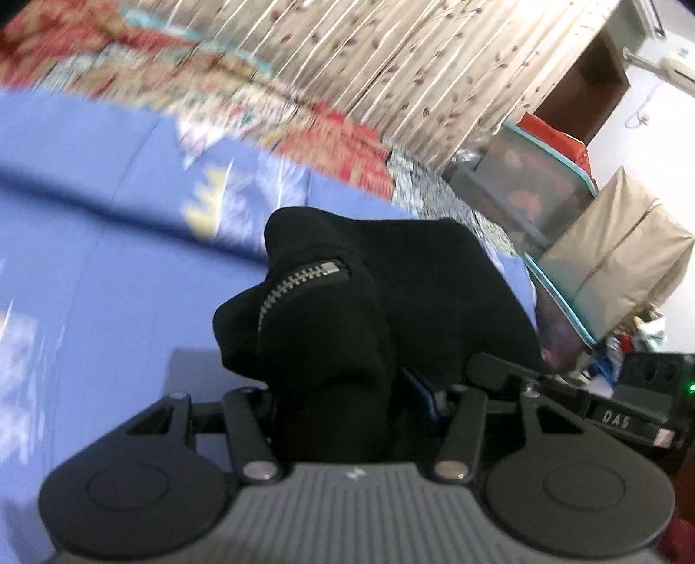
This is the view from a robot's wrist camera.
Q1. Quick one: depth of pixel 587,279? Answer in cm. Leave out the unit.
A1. 74.5

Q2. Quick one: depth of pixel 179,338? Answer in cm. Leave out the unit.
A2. 25.8

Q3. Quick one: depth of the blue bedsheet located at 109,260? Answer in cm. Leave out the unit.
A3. 25.5

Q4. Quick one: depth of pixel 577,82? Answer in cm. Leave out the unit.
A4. 111.3

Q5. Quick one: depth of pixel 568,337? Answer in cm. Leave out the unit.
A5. 77.1

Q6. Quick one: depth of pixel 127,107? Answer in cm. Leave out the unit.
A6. 30.1

